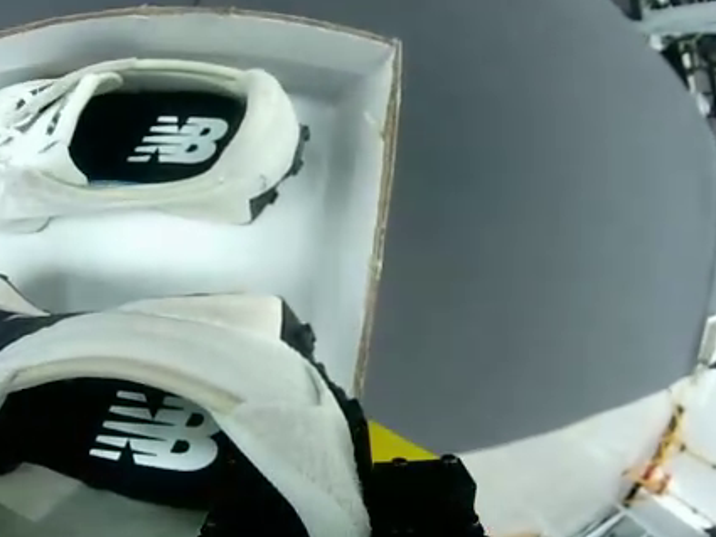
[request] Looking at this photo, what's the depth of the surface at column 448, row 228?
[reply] 29.8cm
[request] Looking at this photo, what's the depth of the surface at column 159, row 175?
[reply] 17.9cm
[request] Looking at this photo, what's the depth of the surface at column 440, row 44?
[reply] 26.9cm
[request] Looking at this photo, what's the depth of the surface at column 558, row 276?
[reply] 35.5cm
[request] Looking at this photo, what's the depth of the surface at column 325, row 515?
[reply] 6.7cm
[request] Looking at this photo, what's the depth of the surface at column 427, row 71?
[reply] 26.9cm
